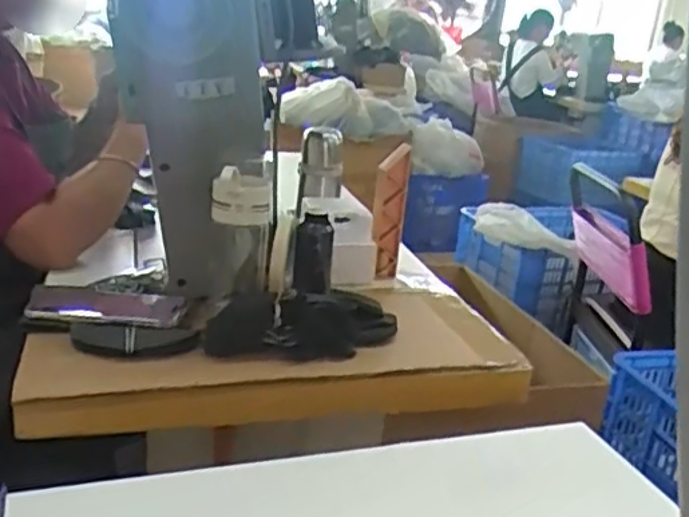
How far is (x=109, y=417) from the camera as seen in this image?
703 mm

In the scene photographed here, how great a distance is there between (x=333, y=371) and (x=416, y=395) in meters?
0.10

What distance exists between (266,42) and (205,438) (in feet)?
1.46

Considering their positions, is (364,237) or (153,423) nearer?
(153,423)

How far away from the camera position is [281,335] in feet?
2.59

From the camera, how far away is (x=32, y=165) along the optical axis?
99.5 centimetres

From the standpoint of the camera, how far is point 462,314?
3.152ft

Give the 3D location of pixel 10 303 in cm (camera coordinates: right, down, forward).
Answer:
(-42.6, 5.7, 96.9)

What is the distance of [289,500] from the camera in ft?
2.16

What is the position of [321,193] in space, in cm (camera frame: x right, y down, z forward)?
(-3.2, -9.3, 106.9)

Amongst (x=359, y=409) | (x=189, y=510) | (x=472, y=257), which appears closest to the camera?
(x=189, y=510)

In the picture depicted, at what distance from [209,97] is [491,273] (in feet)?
4.46

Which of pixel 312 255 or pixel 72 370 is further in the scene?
pixel 312 255

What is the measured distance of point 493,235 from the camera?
2004 millimetres

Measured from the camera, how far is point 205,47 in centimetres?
73.3

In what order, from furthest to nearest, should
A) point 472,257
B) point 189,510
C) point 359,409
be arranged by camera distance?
point 472,257 → point 359,409 → point 189,510

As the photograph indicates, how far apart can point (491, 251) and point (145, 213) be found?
3.732 ft

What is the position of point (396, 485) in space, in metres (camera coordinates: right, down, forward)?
(0.048, 0.208, 0.678)

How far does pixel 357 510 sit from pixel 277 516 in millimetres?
74

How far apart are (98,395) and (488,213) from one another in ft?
4.67

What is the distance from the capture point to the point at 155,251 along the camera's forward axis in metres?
1.10

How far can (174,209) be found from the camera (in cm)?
91.2

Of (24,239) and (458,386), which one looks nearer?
(458,386)
